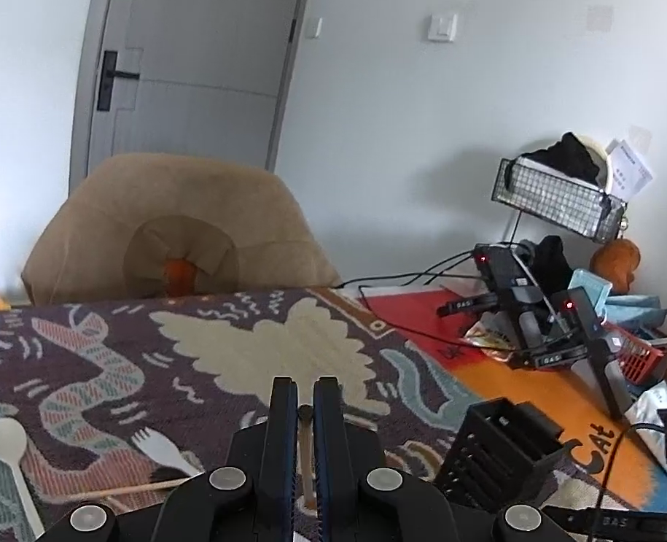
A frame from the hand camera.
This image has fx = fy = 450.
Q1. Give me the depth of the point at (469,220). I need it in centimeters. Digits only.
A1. 111.1

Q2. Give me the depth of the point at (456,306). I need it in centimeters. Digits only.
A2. 68.7

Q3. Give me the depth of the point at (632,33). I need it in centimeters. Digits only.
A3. 69.4

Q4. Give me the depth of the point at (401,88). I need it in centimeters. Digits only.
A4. 127.4

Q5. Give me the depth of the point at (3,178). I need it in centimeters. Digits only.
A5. 127.8

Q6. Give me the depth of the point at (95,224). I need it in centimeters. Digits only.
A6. 69.2

